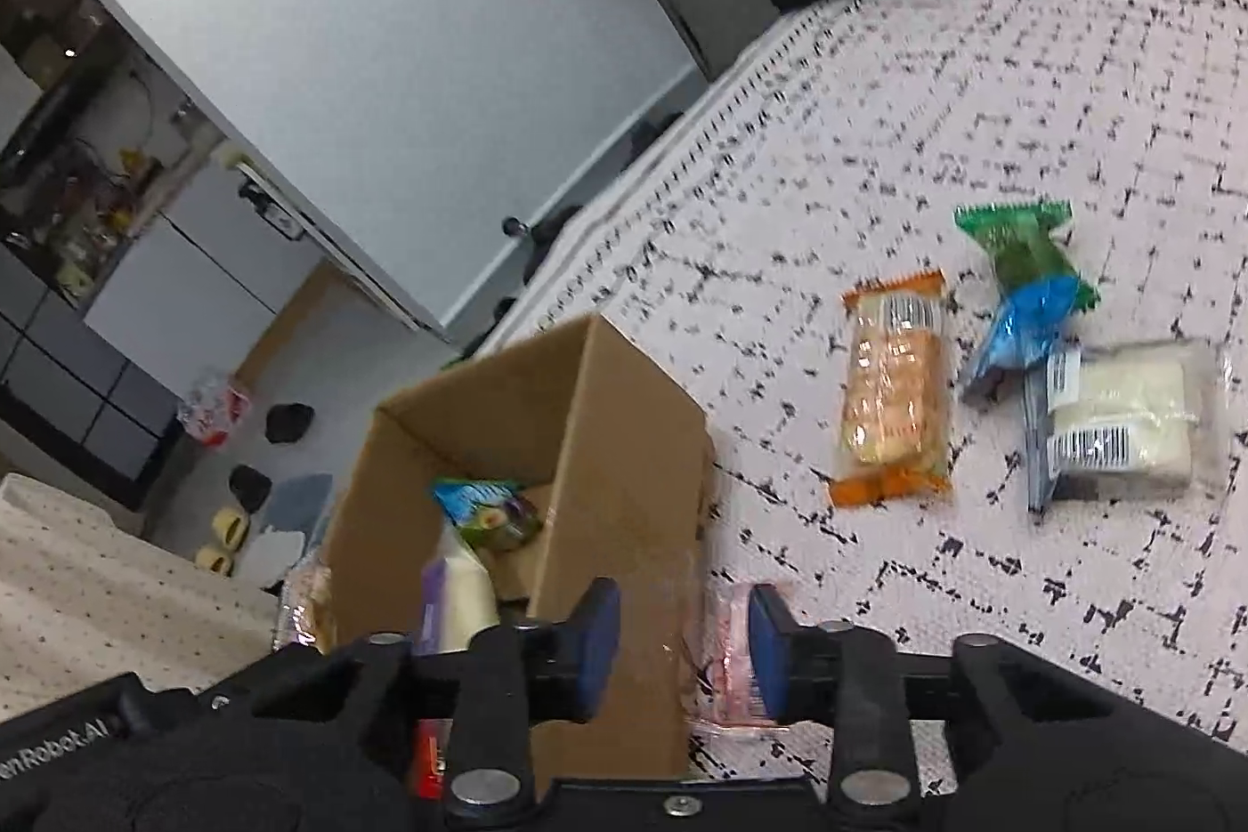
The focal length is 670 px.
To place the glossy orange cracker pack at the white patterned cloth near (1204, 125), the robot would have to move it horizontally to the right in the image.
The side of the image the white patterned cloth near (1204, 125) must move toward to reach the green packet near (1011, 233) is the left.
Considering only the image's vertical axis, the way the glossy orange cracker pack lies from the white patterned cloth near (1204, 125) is down.
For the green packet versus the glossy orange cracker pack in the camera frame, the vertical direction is up.
